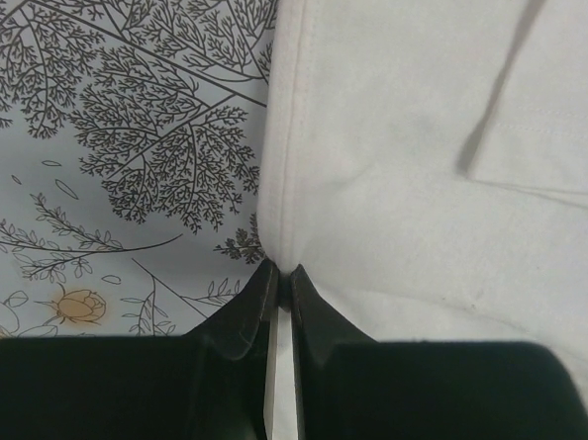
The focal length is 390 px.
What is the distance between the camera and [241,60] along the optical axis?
0.116 m

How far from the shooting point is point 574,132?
0.432 ft

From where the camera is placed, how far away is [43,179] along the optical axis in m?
0.129

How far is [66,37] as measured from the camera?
11.0 cm

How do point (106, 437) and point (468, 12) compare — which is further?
point (468, 12)

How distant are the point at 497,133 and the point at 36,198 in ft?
0.521

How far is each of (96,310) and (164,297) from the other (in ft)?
0.097

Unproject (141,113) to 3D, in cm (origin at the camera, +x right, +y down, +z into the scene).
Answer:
(-4.8, -3.4, 12.1)

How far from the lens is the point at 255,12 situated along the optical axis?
0.111m

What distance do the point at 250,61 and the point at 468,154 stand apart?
79 millimetres

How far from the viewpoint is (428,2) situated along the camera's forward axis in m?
0.111

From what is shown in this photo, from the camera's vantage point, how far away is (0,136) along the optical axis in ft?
0.398

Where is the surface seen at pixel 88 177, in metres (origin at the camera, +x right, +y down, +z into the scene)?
(-0.070, -0.014, 0.130)

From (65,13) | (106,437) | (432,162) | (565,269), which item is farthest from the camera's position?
(565,269)

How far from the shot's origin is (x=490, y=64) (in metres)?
0.120

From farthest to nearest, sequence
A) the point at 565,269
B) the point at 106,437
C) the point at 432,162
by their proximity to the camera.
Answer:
the point at 565,269, the point at 432,162, the point at 106,437

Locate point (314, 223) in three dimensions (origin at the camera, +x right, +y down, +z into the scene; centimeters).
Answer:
(0.7, 0.1, 14.2)

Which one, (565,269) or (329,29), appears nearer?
(329,29)

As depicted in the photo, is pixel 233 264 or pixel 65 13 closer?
pixel 65 13

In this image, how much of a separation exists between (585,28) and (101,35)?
0.142m

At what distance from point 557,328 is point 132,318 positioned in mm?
187

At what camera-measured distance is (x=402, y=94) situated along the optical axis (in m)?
0.123

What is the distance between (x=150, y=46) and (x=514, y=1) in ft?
0.347
